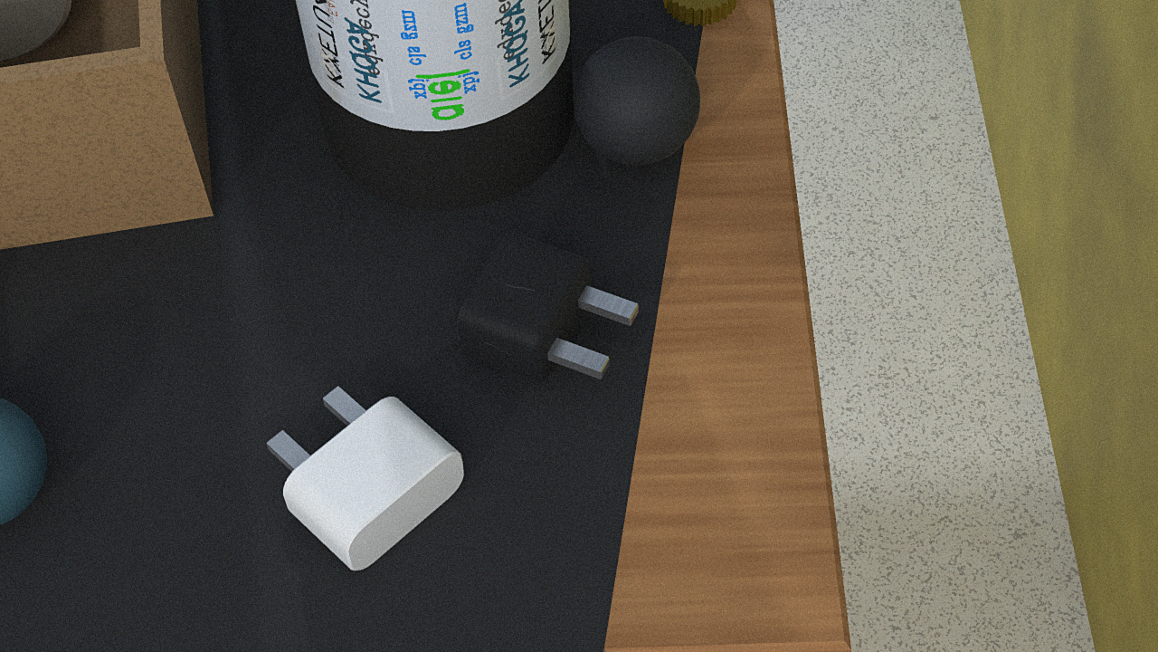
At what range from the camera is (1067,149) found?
125.6 cm

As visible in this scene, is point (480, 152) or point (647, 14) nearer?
point (480, 152)

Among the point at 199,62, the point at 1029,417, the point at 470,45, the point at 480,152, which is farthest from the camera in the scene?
the point at 1029,417

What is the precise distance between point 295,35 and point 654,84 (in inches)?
5.94

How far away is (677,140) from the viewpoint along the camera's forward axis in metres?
0.577

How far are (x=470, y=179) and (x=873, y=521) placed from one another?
0.783m

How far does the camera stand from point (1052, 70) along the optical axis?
1.288 meters

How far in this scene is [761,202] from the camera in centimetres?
58.7

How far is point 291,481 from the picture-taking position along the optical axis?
0.504 metres

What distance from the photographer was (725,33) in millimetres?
634

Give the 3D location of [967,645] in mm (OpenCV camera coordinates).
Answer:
(275, 225, 1232)

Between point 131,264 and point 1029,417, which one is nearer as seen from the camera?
point 131,264

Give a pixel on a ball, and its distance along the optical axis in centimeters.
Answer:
[636,100], 56.5 centimeters

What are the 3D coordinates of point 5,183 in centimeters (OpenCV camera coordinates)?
(-18.4, -4.6, 56.1)

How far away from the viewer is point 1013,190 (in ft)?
4.664

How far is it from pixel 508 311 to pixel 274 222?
0.103 meters

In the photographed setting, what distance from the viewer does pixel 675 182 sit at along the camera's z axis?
0.593 m
